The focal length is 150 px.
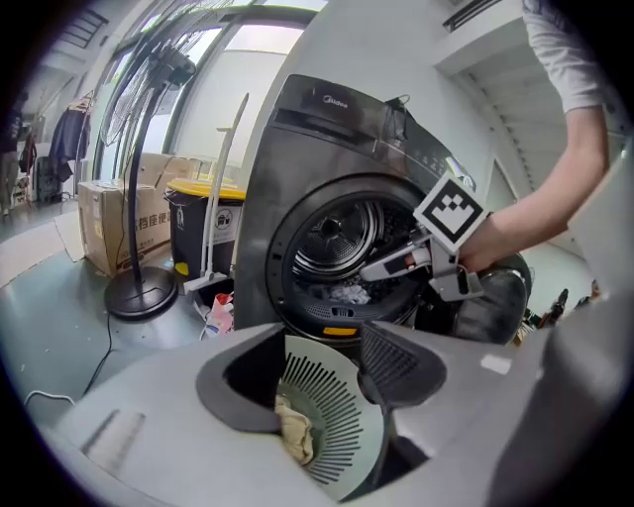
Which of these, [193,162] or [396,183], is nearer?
[396,183]

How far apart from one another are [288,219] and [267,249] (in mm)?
72

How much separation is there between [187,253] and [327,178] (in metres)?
0.855

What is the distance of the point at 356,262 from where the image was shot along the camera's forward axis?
0.829m

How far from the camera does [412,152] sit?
23.9cm

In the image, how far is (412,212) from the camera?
297 millimetres

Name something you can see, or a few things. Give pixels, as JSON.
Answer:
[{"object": "basket", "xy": [341, 421]}, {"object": "cloth", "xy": [294, 434]}]

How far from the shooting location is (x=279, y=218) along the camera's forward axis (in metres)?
0.266

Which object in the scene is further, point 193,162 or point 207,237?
point 193,162

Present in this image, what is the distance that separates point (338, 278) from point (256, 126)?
1.077 m

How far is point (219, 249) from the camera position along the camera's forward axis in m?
0.748

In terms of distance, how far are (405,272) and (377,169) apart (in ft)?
0.630

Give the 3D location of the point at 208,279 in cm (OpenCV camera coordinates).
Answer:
(-53.4, 13.0, 61.5)

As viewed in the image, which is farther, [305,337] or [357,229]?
[357,229]

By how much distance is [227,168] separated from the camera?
3.342 feet

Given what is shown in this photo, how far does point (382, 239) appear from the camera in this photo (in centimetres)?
78.0

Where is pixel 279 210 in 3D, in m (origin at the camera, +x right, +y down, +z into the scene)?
(-0.073, -0.077, 0.261)

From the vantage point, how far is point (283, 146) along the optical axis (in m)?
0.220
